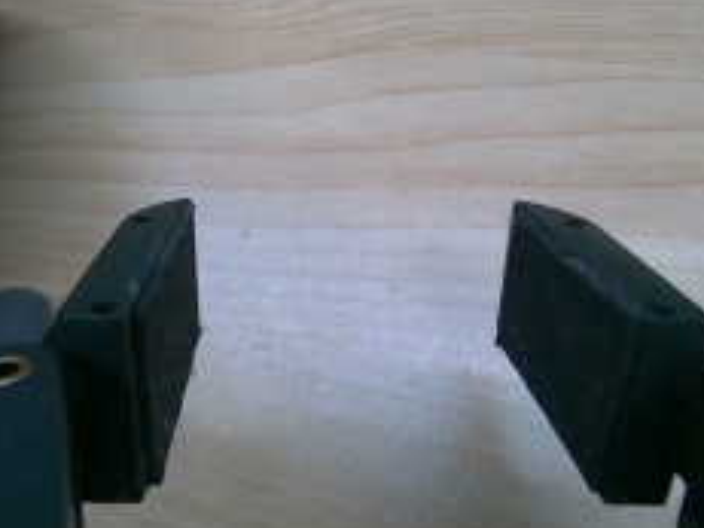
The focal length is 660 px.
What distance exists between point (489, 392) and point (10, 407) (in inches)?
3.76

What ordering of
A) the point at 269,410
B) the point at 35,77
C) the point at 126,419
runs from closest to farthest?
the point at 126,419 → the point at 269,410 → the point at 35,77

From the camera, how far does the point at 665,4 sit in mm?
183

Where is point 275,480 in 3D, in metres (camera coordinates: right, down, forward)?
(-0.015, 0.041, 0.127)

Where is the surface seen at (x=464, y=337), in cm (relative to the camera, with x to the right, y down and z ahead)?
(2.3, 1.5, 14.0)

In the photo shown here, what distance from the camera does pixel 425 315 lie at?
14.2 cm

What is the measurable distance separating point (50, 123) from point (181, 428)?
0.301ft

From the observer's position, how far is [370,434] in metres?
0.130

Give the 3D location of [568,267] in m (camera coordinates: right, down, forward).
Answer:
(0.028, 0.000, 0.088)

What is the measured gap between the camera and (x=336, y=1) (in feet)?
0.606

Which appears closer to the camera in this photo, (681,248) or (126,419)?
(126,419)

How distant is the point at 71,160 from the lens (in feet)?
0.533

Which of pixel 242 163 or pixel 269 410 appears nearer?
pixel 269 410

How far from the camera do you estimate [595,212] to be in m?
0.153

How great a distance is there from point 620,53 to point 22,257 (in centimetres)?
15.8

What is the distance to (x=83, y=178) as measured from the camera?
16.0cm

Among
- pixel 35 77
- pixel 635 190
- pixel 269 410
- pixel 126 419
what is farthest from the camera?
pixel 35 77

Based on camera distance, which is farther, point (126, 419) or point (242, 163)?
point (242, 163)

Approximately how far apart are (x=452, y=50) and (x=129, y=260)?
0.123 m

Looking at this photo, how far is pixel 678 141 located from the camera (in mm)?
161

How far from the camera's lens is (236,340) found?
13.9cm

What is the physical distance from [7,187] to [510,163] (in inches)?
4.88

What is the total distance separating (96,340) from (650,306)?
61 millimetres
